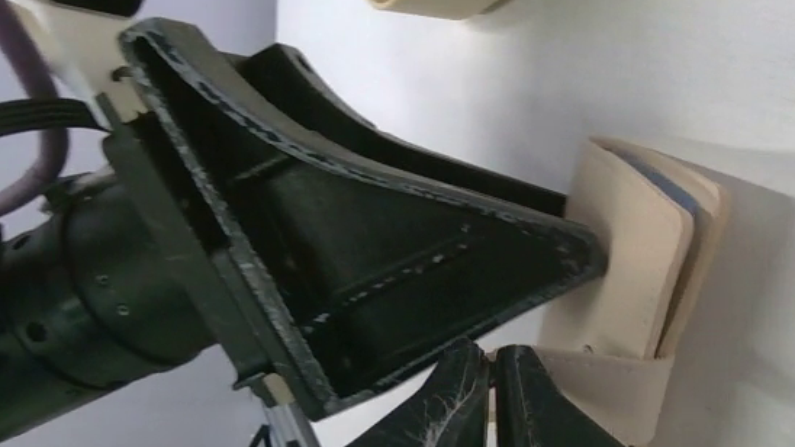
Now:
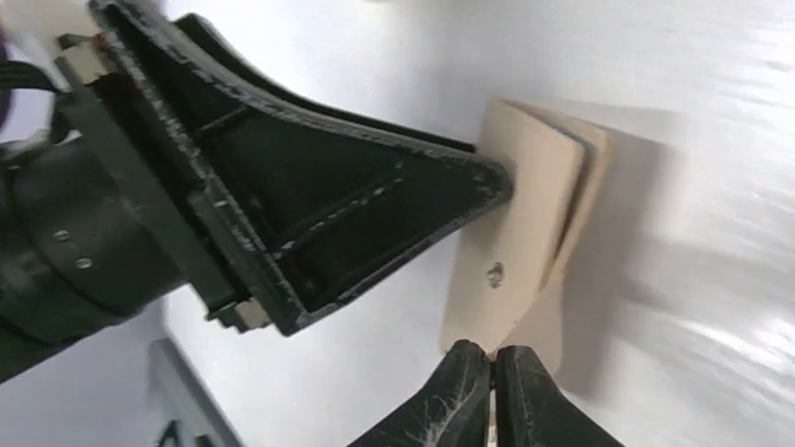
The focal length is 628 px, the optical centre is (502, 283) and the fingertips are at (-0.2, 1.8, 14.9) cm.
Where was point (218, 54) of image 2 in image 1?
[284, 91]
